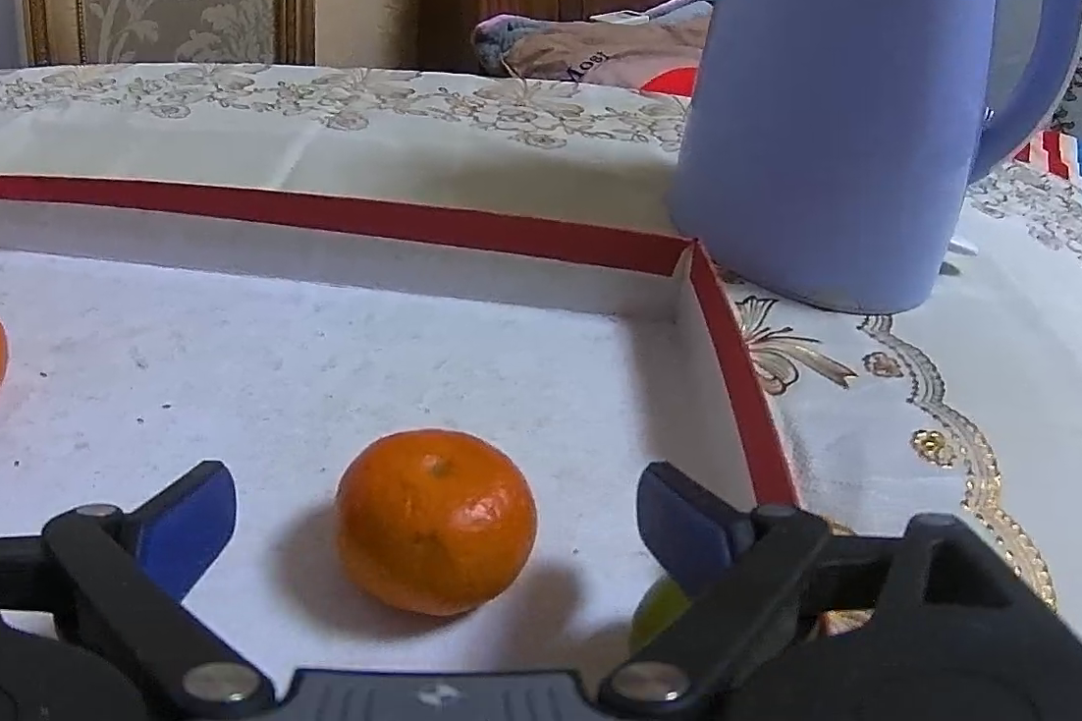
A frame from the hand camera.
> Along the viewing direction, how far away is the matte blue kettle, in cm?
roughly 26.5 centimeters
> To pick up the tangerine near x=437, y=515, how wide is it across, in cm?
roughly 4.3 centimeters
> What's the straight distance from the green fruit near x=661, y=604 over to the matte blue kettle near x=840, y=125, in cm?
roughly 23.1 centimeters
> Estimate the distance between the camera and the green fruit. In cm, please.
roughly 12.0 centimeters
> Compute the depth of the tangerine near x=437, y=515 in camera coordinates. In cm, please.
roughly 14.5 centimeters
